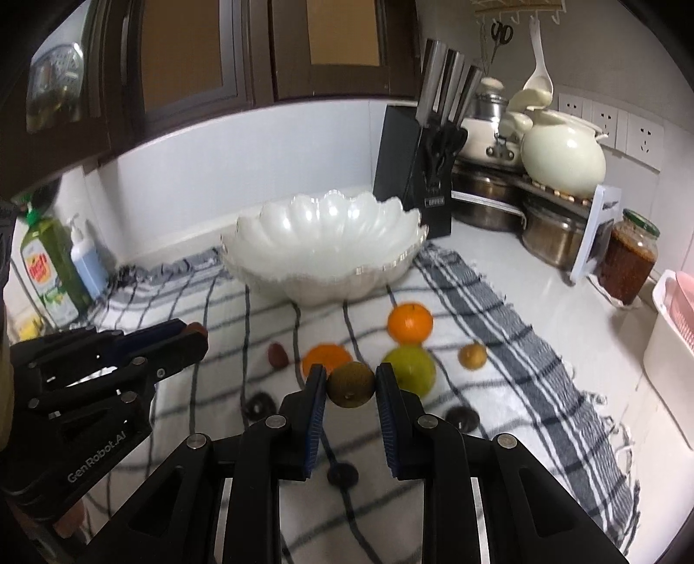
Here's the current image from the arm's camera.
whether the point at [248, 191] is farther from the viewer than the point at [333, 296]
Write 1 for yes and 0 for no. -> 1
Can you tell how far the point at [183, 328] is from the camera? No need to be exact. -> The distance from the camera to the point at [183, 328] is 0.14 metres.
For this image, determine the depth of the point at [364, 237]. No need to be exact. -> In camera coordinates, the point at [364, 237] has a depth of 0.43 metres.
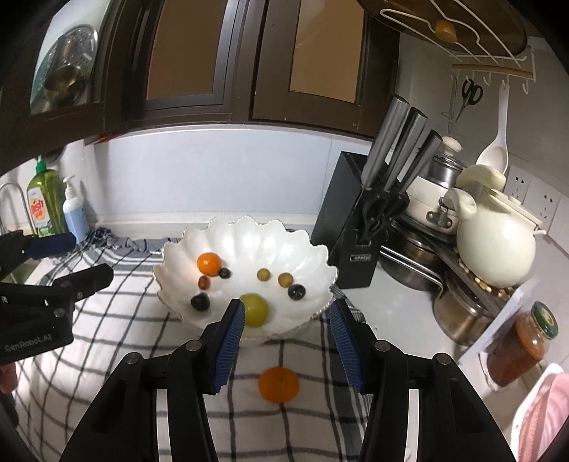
whether the point at [225, 358] is farther from the viewer than the point at [407, 203]
Write 1 for yes and 0 for no. -> 0
Can you tell how far the point at [326, 220] is from the camera? No need to be exact. -> The distance from the camera to the point at [326, 220] is 0.42 metres.
For this image, determine the depth of the point at [443, 229]. No need to be exact. -> In camera coordinates, the point at [443, 229] has a depth of 0.34 metres.
